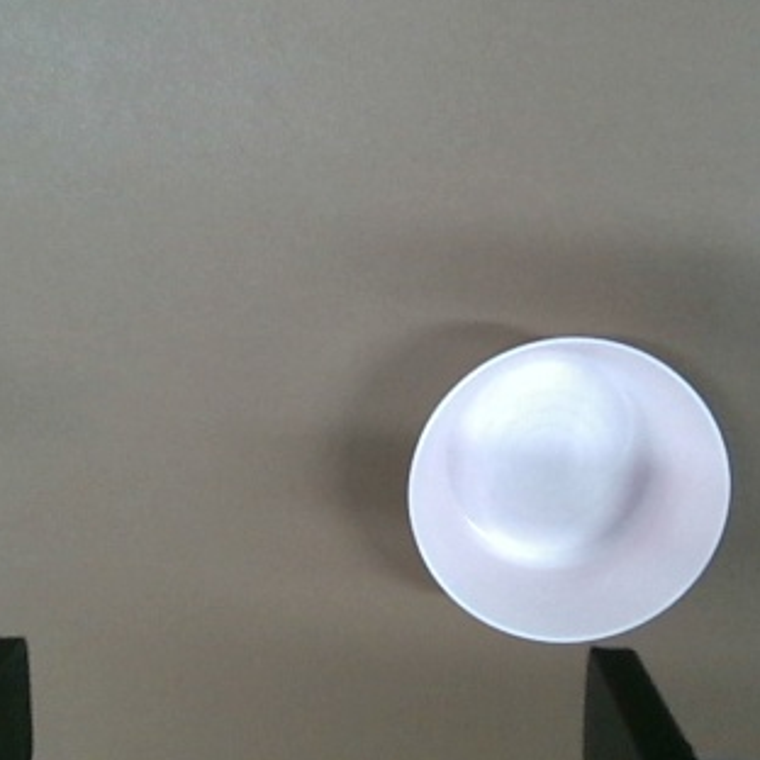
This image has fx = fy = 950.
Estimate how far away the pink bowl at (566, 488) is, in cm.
36.3
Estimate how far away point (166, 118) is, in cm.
37.0
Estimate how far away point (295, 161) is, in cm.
37.3
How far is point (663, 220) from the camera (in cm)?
37.5
